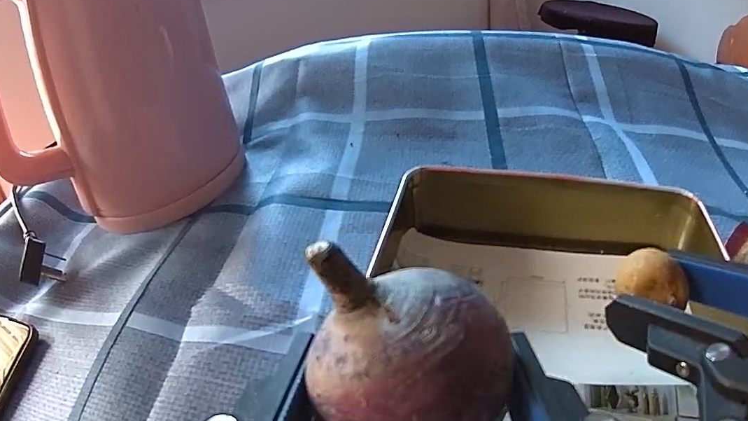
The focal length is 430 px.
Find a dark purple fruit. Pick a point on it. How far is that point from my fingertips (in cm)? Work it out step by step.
Where the fingertips would meet: pixel (408, 344), depth ≈ 13.1 cm
Dark purple fruit: pixel (408, 370), depth ≈ 7.9 cm
Forward = object depth − fingertip depth = 7.9 − 13.1 = -5.2 cm
Right of the fingertips ≈ 0.0 cm
Down from the fingertips ≈ -0.8 cm
Total distance = √(forward² + right² + down²) = √((-5.2)² + 0.0² + (-0.8)²) = 5.3 cm
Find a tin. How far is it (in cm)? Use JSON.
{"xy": [569, 183], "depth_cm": 19.4}
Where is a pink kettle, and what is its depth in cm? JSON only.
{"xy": [128, 62], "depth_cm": 20.9}
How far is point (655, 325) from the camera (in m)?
0.115
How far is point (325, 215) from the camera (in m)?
0.251
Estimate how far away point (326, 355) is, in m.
0.087
